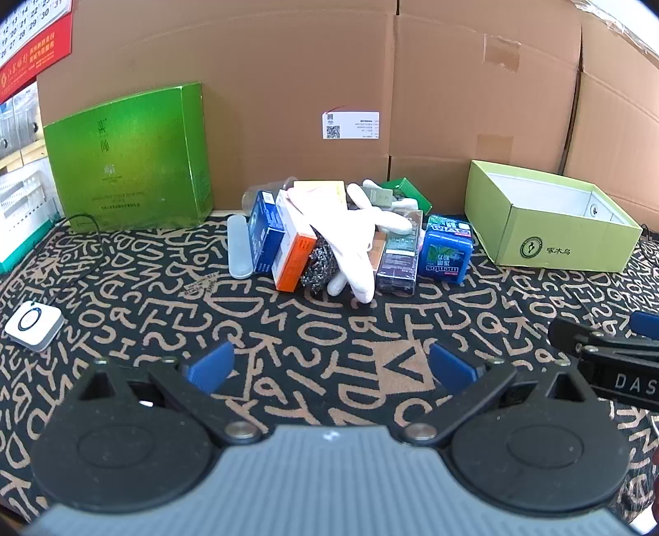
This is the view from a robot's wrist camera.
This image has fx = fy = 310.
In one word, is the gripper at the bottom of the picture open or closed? Open
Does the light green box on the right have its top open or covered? Open at the top
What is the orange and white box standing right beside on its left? It is next to a blue box.
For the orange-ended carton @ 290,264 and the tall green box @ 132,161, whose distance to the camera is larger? The tall green box.
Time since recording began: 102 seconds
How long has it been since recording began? 102 seconds
